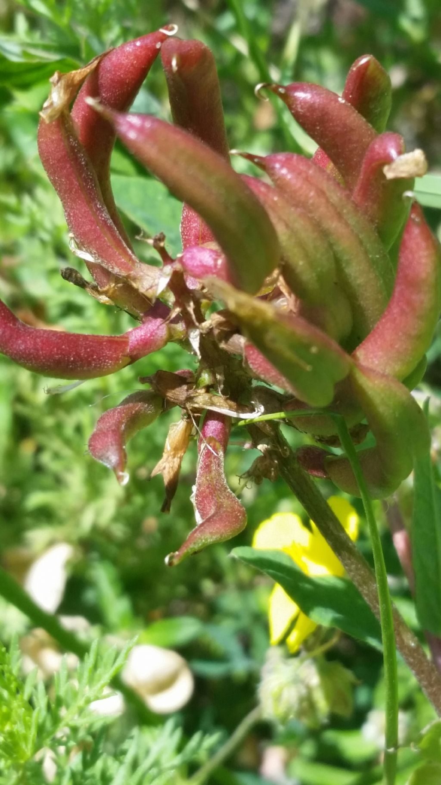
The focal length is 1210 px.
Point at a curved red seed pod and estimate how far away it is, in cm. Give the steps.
Position in the image: (195, 112)
Opposite edges: (190, 42), (202, 242)
Size in the image = √((202 - 190)² + (242 - 42)²) = 200 px
Physical size ≈ 2.5 cm
Depth = focal length · physical size / size in the image = 1210 · 2.5 / 200 = 15.1 cm
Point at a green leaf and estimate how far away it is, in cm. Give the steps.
Position in the image: (318, 594)
Opposite edges: (234, 548), (380, 635)
Size in the image = √((380 - 234)² + (635 - 548)²) = 170 px
Physical size ≈ 2.5 cm
Depth = focal length · physical size / size in the image = 1210 · 2.5 / 170 = 17.8 cm
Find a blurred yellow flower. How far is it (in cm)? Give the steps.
Position in the image: (304, 559)
Opposite edges: (277, 642), (331, 496)
Size in the image = √((331 - 277)² + (642 - 496)²) = 156 px
Physical size ≈ 2.6 cm
Depth = focal length · physical size / size in the image = 1210 · 2.6 / 156 = 20.2 cm
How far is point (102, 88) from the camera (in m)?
0.154
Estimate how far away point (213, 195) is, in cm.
13.0
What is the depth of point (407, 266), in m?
0.139
